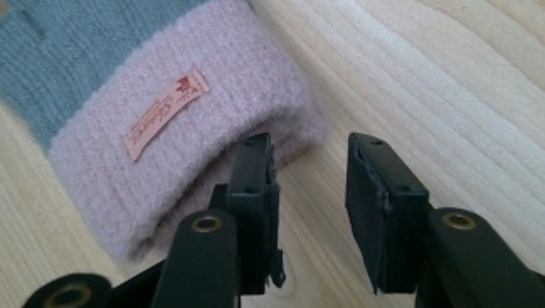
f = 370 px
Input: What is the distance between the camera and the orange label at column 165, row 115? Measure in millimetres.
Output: In camera coordinates, the orange label at column 165, row 115 has a depth of 107 mm.
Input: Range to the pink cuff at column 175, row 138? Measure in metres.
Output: The camera sees the pink cuff at column 175, row 138 at a depth of 0.104 m.
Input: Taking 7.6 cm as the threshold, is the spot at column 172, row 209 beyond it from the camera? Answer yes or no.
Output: yes
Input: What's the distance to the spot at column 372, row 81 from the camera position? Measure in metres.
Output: Seen from the camera, the spot at column 372, row 81 lies at a depth of 0.139 m.
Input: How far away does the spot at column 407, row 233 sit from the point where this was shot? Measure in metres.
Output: From where the picture was taken, the spot at column 407, row 233 is about 0.074 m away.
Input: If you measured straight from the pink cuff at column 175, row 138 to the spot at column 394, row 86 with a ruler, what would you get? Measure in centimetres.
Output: Going straight from the pink cuff at column 175, row 138 to the spot at column 394, row 86 covers 8.4 cm.
